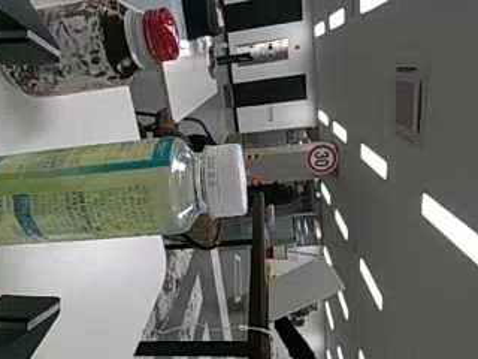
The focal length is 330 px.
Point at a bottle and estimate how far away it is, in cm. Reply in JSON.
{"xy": [127, 189], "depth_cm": 16.1}
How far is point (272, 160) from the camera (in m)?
5.20
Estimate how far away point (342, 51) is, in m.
5.41
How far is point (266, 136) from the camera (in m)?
7.25
